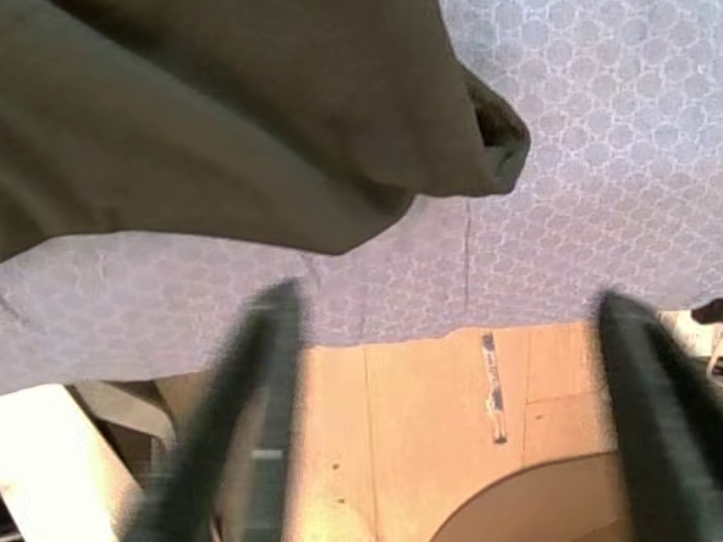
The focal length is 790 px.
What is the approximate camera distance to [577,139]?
0.216 metres

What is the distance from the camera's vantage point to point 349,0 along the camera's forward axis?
179mm

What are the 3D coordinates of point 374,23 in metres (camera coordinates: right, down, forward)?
(0.003, -0.056, 0.182)

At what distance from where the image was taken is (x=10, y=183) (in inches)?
7.46

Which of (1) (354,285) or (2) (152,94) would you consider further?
(1) (354,285)

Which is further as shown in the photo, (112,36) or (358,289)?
(358,289)

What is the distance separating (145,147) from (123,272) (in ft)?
0.161

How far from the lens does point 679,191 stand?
0.756ft

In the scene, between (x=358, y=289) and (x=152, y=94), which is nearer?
(x=152, y=94)

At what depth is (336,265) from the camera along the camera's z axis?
233mm

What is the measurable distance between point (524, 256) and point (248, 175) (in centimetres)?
9.4

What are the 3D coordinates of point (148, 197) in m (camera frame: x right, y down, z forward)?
(-0.052, -0.018, 0.195)

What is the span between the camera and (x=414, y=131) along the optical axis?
0.195 metres

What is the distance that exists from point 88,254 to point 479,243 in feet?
0.365

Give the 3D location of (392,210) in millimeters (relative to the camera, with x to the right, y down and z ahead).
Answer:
(8, -16, 210)

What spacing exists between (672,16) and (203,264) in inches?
5.63

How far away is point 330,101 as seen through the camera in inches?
7.54

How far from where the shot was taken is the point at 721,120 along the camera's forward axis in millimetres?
220

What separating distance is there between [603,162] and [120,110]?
0.130 meters

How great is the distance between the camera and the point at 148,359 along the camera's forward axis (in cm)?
24.7
